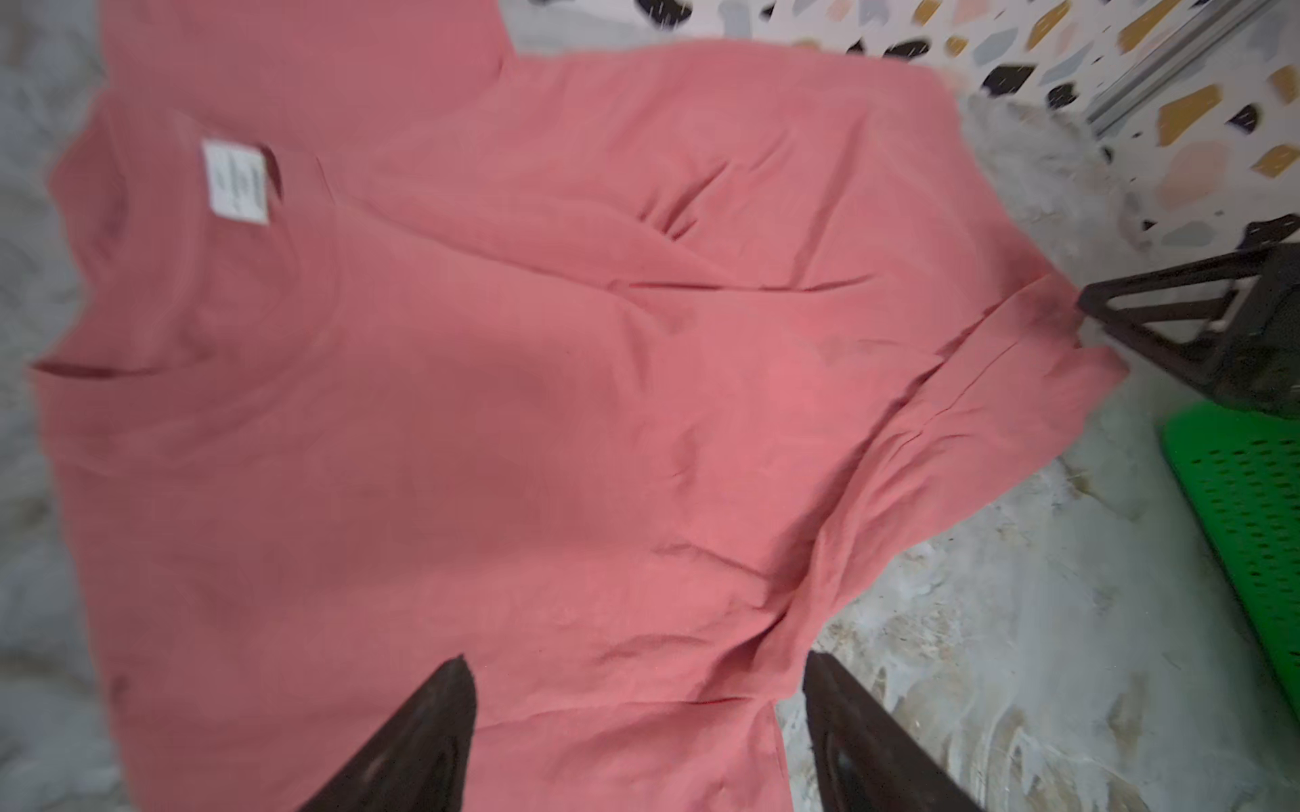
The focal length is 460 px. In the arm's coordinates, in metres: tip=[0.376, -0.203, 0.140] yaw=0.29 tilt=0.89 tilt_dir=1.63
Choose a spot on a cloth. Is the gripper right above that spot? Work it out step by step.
Cloth: pixel (634, 336)
Where the gripper would land: (558, 658)
Error right in the image ≈ 0.031 m
Error up in the image ≈ 0.156 m
Image right, in the arm's axes = (cos(yaw), sin(yaw)) = (cos(0.29), sin(0.29)) = (0.958, 0.286)
Image up, in the arm's axes = (-sin(yaw), cos(yaw)) = (-0.286, 0.958)
Move = error right * image right + error up * image up = 0.031 * (0.958, 0.286) + 0.156 * (-0.286, 0.958) = (-0.015, 0.158) m
New position = tip + move = (0.376, -0.203) + (-0.015, 0.158) = (0.361, -0.045) m
Distance to move = sqrt((-0.015)^2 + 0.158^2) = 0.159 m
Lined up (within 0.02 m)? 0.159 >= 0.02, so no
